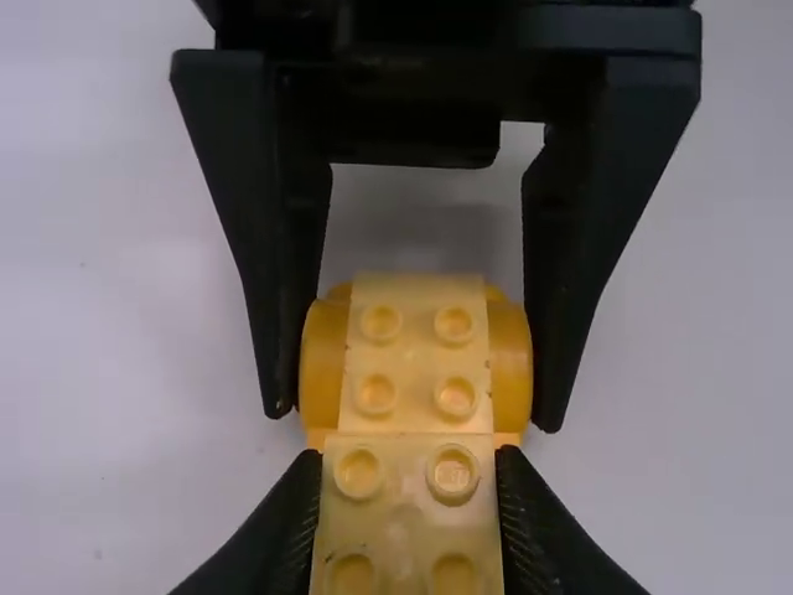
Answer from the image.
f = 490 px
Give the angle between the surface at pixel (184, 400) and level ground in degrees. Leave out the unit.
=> 0
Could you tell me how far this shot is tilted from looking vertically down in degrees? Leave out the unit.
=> 29
